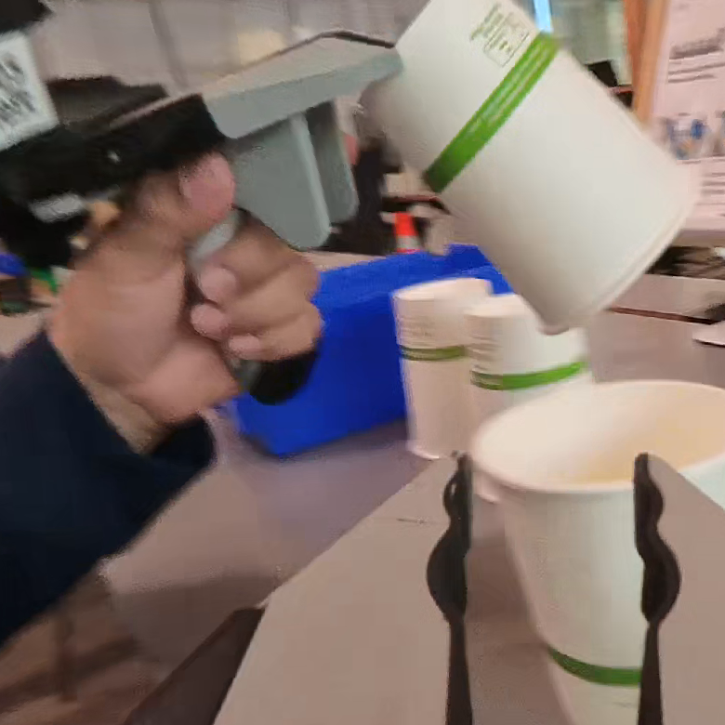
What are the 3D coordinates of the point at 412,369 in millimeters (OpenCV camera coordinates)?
(38, 8, 531)

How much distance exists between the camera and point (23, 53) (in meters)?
0.353

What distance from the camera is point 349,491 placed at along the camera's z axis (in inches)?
20.34

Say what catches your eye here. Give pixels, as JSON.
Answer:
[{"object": "upright white cup", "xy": [614, 536]}, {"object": "blue bin", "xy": [331, 362]}]

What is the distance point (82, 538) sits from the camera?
14.51 inches

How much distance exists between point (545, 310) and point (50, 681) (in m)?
1.909

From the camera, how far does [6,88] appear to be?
34.8 centimetres

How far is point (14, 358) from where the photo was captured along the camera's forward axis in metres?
0.372

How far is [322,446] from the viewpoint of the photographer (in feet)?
2.031

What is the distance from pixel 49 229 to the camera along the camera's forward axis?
0.353m

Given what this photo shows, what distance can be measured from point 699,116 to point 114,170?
1.651 ft

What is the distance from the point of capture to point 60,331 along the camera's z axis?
1.165ft

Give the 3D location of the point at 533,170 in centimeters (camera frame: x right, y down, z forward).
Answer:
(6.2, -6.5, 27.7)
